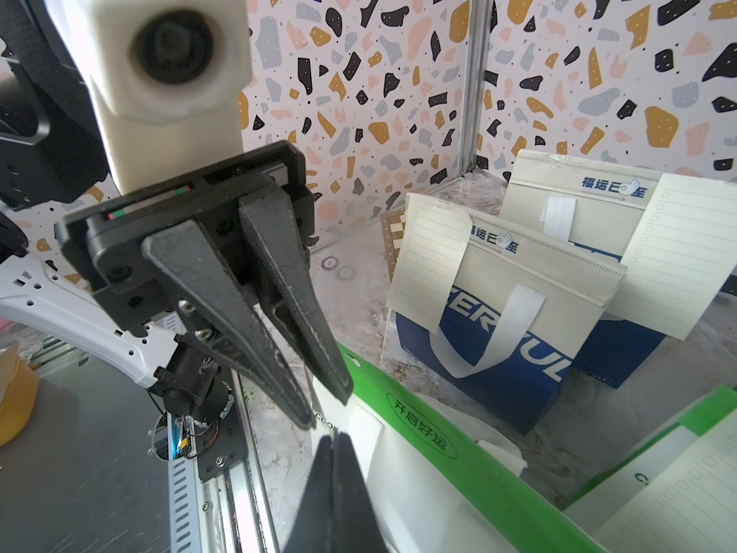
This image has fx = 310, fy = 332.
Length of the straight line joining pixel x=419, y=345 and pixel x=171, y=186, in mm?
391
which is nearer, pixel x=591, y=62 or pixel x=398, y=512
pixel x=398, y=512
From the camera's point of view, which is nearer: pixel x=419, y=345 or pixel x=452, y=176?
pixel x=419, y=345
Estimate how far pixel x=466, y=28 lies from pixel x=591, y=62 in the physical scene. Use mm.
261
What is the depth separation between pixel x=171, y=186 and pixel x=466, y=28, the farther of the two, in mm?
571
